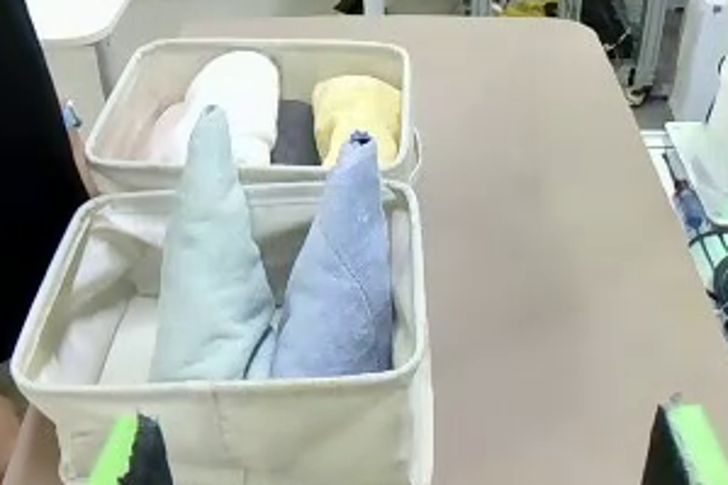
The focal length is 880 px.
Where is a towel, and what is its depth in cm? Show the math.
Location: (349, 103)
Opposite edges: (315, 121), (400, 121)
Span in the image = 400 - 315 = 85 px
Physical span ~ 8.3 cm
Depth = focal length * physical span / span in the image = 880 * 8.3 / 85 = 85.9 cm
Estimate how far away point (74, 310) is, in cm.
69.0
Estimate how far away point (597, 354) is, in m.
0.733
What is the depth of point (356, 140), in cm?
65.4
